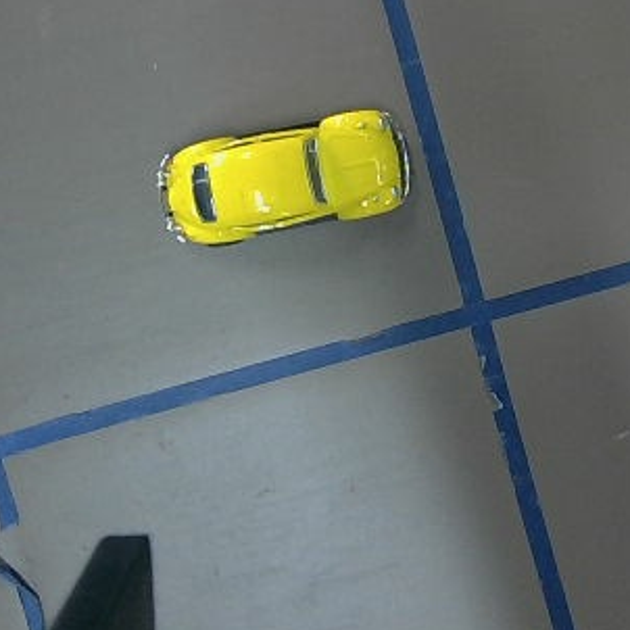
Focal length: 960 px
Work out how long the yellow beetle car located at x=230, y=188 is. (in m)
Around 0.113 m, longest side.
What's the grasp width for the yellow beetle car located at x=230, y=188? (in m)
I'd say 0.041 m.
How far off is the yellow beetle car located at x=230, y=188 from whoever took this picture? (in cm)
Its depth is about 42.3 cm.
